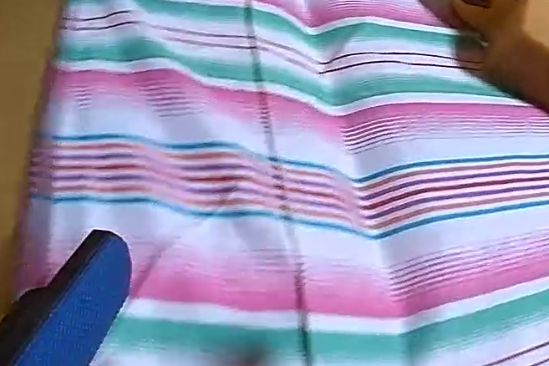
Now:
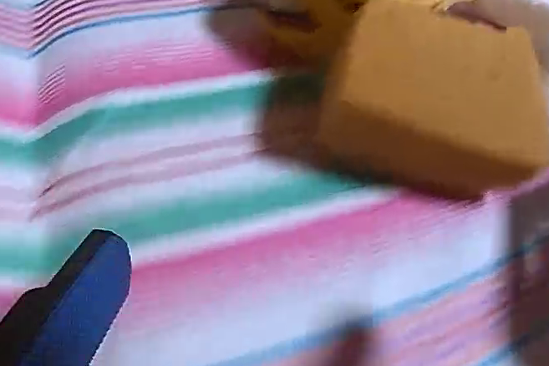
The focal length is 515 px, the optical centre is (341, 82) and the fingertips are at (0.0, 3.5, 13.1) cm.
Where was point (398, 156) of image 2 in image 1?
[540, 76]
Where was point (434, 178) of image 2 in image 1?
out of view
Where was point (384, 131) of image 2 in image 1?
[539, 55]
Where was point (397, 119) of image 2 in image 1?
[547, 50]
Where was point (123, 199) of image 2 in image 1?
[390, 69]
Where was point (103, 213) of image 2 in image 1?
[379, 74]
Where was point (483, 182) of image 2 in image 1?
out of view
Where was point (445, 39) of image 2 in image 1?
out of view
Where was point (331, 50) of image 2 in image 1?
[496, 20]
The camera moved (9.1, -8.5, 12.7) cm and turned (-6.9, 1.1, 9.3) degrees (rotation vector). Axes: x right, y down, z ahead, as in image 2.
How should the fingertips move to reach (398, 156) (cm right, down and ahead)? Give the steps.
Match in image 1: (540, 76)
Lens distortion: small
Corrected for the turn = (540, 76) rotated by (6.9, -1.1, -9.3) degrees = (523, -18)
Parallax in y = -18 − 156 = -174 px
Pixels from centre = -18 − 82 = -100 px
Depth = (focal length × move down − pixels from centre × move ahead) / parallax = (515 × (-8.5) − (-100) × 12.7) / (-174) = (-4377.5 − (-1270)) / (-174) = -3107.5 / (-174) = 17.9 cm
Right of the camera = (x − centre x) × depth / focal length = (398 − 341) × 17.9 / 515 = 2.0 cm
Down from the camera = (y − centre y) × depth / focal length = (156 − 82) × 17.9 / 515 = 2.6 cm
Offset = (right, down, depth) − fingertips = (2.0, 2.6, 17.9) − (0.0, 3.5, 13.1) = (2.0, -0.9, 4.8) cm
If I closed now, would that point be between the fingertips? no
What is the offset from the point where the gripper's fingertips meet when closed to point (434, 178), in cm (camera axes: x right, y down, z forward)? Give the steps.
Match in image 1: out of view, so can't triangulate
Depth ≈ 18.6 cm
Right of the camera = (x − centre x) × depth / focal length = (434 − 341) × 18.6 / 515 = 3.4 cm
Down from the camera = (y − centre y) × depth / focal length = (178 − 82) × 18.6 / 515 = 3.5 cm
Offset = (right, down, depth) − fingertips = (3.4, 3.5, 18.6) − (0.0, 3.5, 13.1) = (3.4, 0.0, 5.5) cm
If I closed now, would that point be between the fingertips? no
